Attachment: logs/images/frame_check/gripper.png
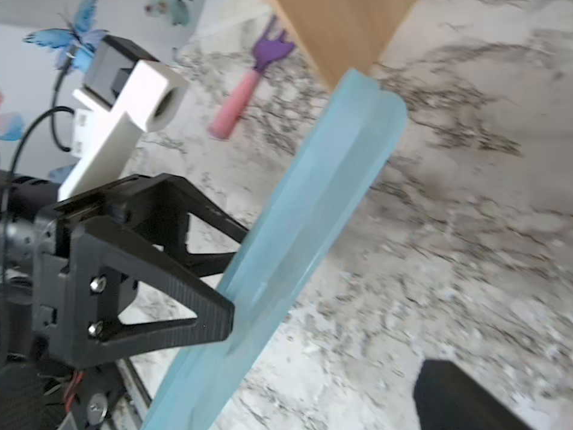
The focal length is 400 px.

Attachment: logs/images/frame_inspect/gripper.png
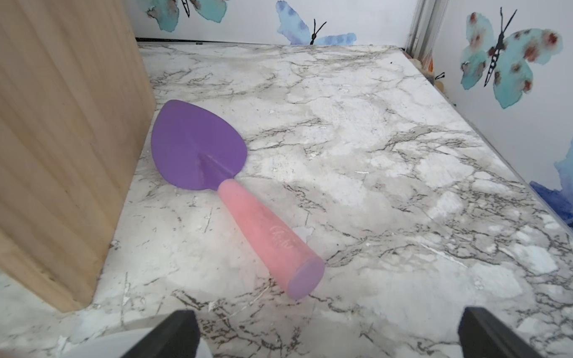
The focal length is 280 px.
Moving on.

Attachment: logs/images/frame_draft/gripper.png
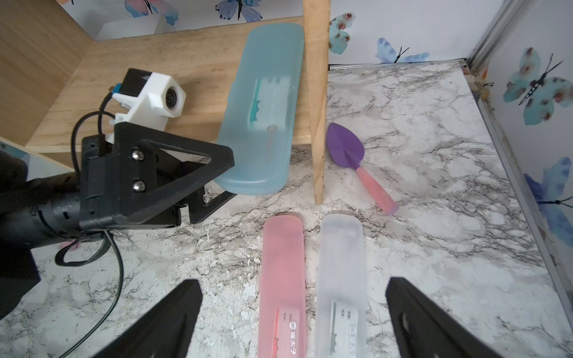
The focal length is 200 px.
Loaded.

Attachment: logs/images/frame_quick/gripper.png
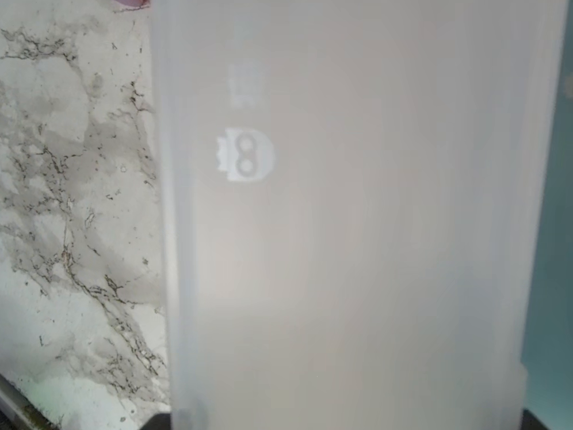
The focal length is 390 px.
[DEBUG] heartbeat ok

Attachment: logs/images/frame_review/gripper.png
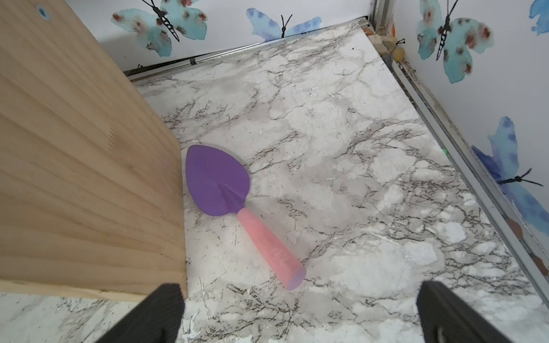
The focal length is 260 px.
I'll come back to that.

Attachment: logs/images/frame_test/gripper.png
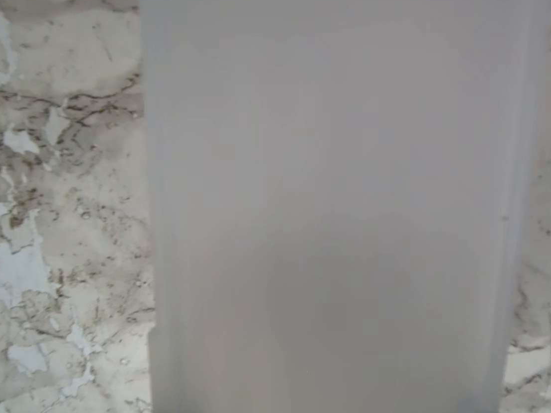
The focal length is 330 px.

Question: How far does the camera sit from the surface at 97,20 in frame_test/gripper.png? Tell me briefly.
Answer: 5.2 inches or so.

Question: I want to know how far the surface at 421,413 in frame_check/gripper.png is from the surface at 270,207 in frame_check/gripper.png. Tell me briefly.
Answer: Approximately 3.8 inches.

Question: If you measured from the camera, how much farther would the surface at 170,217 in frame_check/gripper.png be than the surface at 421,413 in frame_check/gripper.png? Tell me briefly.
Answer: By about 5.2 inches.

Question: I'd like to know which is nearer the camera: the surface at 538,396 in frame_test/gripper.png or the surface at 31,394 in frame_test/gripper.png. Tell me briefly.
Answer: It's the surface at 538,396 in frame_test/gripper.png.

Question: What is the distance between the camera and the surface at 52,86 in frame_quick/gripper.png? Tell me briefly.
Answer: 12.2 inches or so.

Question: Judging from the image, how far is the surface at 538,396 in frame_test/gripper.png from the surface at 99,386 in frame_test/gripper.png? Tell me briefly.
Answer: Best guess: 7.4 inches.

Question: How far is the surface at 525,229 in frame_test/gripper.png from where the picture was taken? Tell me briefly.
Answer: Somewhere near 4.7 inches.

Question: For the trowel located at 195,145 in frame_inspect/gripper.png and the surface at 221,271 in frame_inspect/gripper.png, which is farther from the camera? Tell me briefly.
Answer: It would be the trowel located at 195,145 in frame_inspect/gripper.png.

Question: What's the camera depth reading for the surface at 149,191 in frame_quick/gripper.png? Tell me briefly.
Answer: Maybe 10.0 inches.

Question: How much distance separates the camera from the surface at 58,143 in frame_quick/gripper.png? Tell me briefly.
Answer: Its depth is about 11.8 inches.

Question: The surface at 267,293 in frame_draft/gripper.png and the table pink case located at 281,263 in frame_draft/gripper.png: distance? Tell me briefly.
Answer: Roughly 1.9 inches.

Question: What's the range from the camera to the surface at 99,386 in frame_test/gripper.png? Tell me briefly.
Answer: 5.8 inches, roughly.

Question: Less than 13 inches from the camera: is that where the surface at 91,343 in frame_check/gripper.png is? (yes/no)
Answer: Yes.

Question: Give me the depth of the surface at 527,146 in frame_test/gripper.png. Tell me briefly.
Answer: 4.6 inches or so.

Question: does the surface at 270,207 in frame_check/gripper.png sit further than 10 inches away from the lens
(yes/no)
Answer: No.

